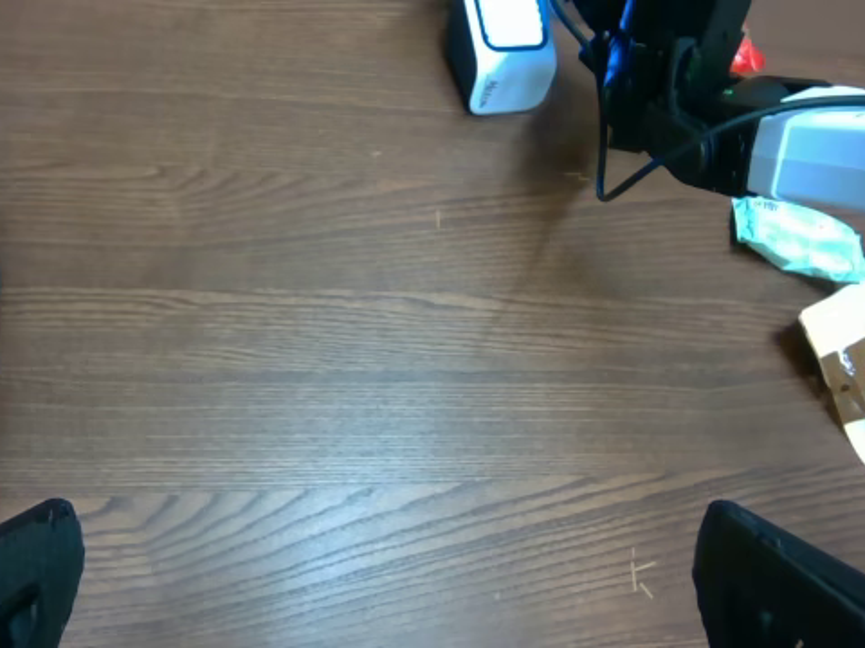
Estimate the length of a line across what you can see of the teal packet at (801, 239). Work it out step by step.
Physical size ≈ 12.4 cm
Endpoints: (736, 225), (862, 253)
Size in the image = √((862 − 736)² + (253 − 225)²) = 129 px
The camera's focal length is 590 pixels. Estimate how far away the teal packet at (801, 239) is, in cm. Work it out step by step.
Distance from the camera = focal length × physical size ÷ size in the image = 590 × 12.4 ÷ 129 = 56.7 cm
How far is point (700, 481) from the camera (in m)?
0.486
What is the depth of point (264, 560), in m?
0.403
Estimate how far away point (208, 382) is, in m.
0.446
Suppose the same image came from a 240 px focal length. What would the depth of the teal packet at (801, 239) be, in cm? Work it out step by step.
Distance from the camera = focal length × physical size ÷ size in the image = 240 × 12.4 ÷ 129 = 23.1 cm
